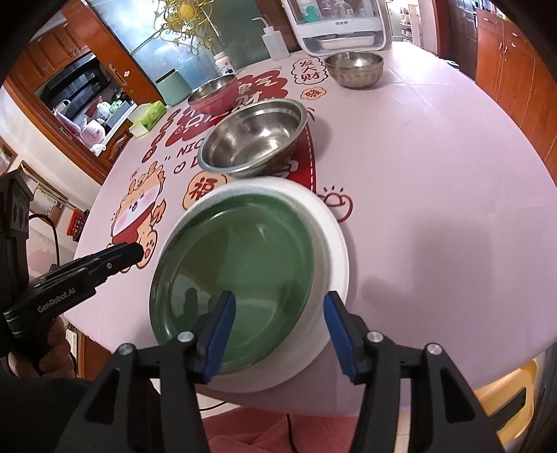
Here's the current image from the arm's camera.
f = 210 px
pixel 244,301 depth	14.8 cm
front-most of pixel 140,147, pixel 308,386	Pixel 308,386
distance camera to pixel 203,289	17.0 cm
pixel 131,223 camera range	34.2 cm
